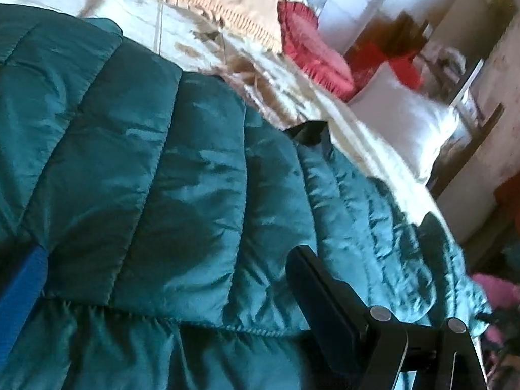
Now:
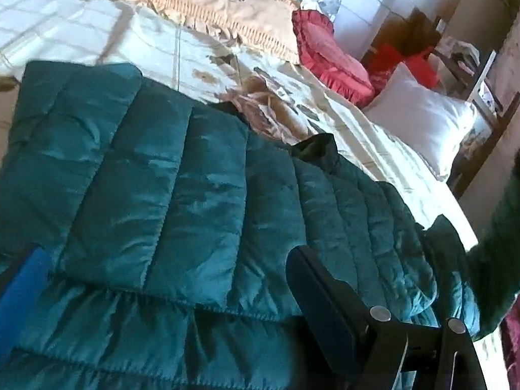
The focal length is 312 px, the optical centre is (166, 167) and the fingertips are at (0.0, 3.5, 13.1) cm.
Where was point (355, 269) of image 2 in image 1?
[365, 273]
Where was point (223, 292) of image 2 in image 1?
[218, 306]
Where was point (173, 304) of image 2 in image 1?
[152, 321]
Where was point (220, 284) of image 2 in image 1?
[214, 295]
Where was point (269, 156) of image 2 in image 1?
[269, 135]
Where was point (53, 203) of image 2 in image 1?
[1, 182]
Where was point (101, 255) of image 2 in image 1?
[58, 256]
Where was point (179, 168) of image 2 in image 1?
[166, 142]
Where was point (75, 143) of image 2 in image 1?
[35, 102]
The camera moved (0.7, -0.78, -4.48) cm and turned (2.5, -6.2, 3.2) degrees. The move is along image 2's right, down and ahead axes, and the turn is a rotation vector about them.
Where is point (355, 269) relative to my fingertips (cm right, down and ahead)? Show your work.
Same point in image 1: (365, 273)
Lens distortion: large, but it has little effect on this depth
Without the rotation = (365, 273) rotated by (-2.5, 6.2, -3.2) degrees = (427, 284)
Disparity in x = 427 - 355 = 72 px
Pixels from centre = 427 - 166 = 261 px
Depth = (focal length * move right - pixels from centre * move ahead) / disparity = (312 * 0.7 - 261 * (-4.48)) / 72 = (218.4 - (-1169.28)) / 72 = 1387.68 / 72 = 19.3 cm
Right of the camera ~ 14.1 cm
Down from the camera ~ 7.7 cm
Offset = (right, down, depth) - fingertips = (14.1, 7.7, 19.3) - (0.0, 3.5, 13.1) = (14.1, 4.2, 6.2) cm
Between the fingers? no
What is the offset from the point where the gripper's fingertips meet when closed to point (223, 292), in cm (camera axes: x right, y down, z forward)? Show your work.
Same point in image 1: (218, 306)
Lens distortion: large, but it has little effect on this depth
Without the rotation = (218, 306) rotated by (-2.5, 6.2, -3.2) degrees = (263, 322)
Disparity in x = 263 - 223 = 40 px
Pixels from centre = 263 - 166 = 97 px
Depth = (focal length * move right - pixels from centre * move ahead) / disparity = (312 * 0.7 - 97 * (-4.48)) / 40 = (218.4 - (-434.56)) / 40 = 652.96 / 40 = 16.3 cm
Right of the camera ~ 3.2 cm
Down from the camera ~ 7.1 cm
Offset = (right, down, depth) - fingertips = (3.2, 7.1, 16.3) - (0.0, 3.5, 13.1) = (3.2, 3.6, 3.2) cm
Between the fingers? no
